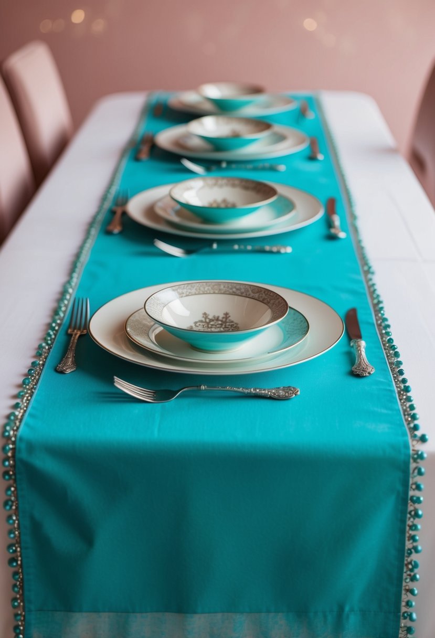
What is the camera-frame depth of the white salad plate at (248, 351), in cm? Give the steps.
Edges: (125, 333), (308, 332)
Physical span across the view ≈ 19.4 cm
Span in pixels = sqrt((308 - 125)^2 + (333 - 332)^2) = 183 px
Focal length ≈ 700 px
Distance = focal length * physical span / span in pixels = 700 * 19.4 / 183 = 74.2 cm
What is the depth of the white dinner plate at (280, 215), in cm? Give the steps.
Edges: (125, 210), (324, 210)
Physical span across the view ≈ 33.6 cm
Span in pixels = 324 - 125 = 199 px
Distance = focal length * physical span / span in pixels = 700 * 33.6 / 199 = 118.2 cm
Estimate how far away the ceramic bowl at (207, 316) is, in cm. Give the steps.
Edges: (144, 308), (288, 308)
Physical span across the view ≈ 16.2 cm
Span in pixels = 288 - 144 = 144 px
Distance = focal length * physical span / span in pixels = 700 * 16.2 / 144 = 78.8 cm
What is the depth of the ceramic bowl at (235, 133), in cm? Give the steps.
Edges: (187, 130), (272, 130)
Physical span across the view ≈ 20.5 cm
Span in pixels = 272 - 187 = 85 px
Distance = focal length * physical span / span in pixels = 700 * 20.5 / 85 = 168.8 cm
